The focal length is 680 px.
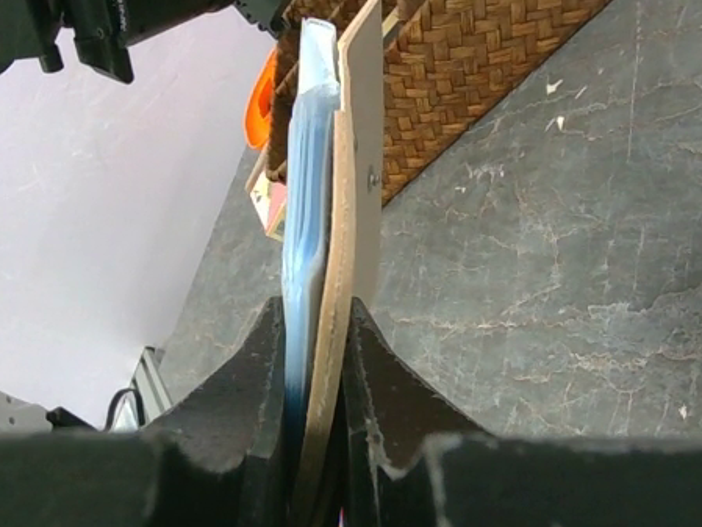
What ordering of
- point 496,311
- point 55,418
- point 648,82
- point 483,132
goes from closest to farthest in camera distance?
point 648,82
point 496,311
point 483,132
point 55,418

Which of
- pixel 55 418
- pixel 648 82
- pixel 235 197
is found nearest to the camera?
pixel 648 82

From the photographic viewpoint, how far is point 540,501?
33 millimetres

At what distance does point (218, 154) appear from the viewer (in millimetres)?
856

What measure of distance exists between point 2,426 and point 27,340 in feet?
1.124

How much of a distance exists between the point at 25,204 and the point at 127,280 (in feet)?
0.498

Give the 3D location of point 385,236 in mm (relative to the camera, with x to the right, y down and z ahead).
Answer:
(22, -18, 453)

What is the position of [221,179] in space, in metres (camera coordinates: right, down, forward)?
(-0.168, -0.110, 0.865)

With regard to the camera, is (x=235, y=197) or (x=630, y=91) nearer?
(x=630, y=91)

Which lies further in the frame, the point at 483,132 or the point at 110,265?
the point at 110,265

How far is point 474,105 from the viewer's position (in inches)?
15.31

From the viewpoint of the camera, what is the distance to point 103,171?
80.4 cm

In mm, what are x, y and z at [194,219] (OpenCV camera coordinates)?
(-202, -57, 862)

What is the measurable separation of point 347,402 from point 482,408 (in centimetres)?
24.2

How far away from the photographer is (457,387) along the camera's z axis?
34.6cm

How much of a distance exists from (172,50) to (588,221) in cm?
64.5

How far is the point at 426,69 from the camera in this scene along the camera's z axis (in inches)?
14.48

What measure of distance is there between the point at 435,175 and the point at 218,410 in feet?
1.160

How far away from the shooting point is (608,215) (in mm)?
297

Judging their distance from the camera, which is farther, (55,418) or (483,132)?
(55,418)

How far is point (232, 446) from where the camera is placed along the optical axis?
0.238 feet

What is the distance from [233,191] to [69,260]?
22.6 cm

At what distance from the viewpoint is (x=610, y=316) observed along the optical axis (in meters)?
0.281
